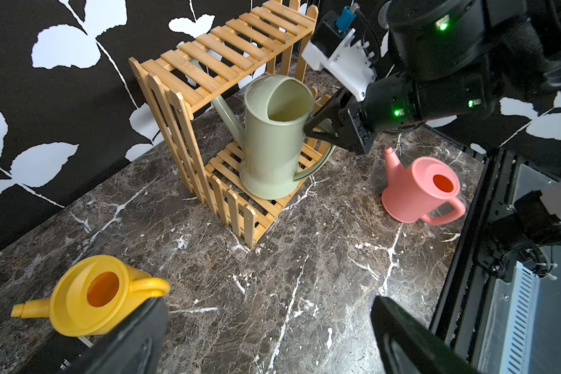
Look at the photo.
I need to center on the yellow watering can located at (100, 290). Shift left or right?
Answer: Left
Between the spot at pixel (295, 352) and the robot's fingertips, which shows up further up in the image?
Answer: The robot's fingertips
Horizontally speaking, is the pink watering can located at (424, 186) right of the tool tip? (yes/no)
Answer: Yes
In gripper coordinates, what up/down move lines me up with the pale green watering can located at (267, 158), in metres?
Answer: Down: 0.043 metres
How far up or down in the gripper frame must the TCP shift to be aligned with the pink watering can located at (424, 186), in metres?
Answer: Down: 0.102 metres
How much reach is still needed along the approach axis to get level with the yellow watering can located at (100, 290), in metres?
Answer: 0.145 metres
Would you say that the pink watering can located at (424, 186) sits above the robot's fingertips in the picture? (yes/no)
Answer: Yes
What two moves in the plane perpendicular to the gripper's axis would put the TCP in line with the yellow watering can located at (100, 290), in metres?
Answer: Left: 0.238 metres and down: 0.176 metres
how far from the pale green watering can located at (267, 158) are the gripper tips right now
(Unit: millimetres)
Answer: 296 millimetres
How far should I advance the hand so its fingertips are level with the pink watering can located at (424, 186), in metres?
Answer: 0.306 metres
